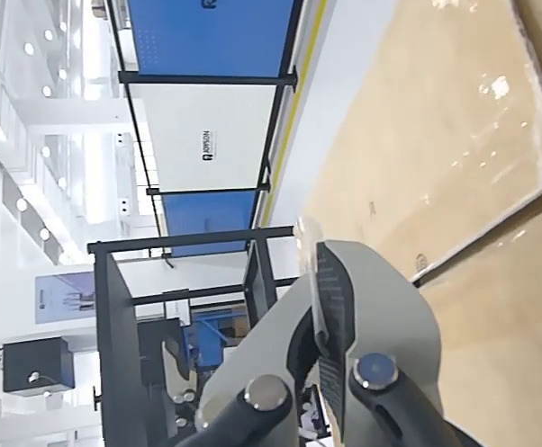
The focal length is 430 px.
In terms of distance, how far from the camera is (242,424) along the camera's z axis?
0.08m

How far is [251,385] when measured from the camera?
8.4 centimetres

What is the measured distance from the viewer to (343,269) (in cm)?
10.3

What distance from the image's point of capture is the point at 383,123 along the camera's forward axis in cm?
22.7

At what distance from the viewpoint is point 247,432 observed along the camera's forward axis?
0.08 m

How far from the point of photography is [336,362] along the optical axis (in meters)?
0.10

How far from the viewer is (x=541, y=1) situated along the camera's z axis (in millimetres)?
127
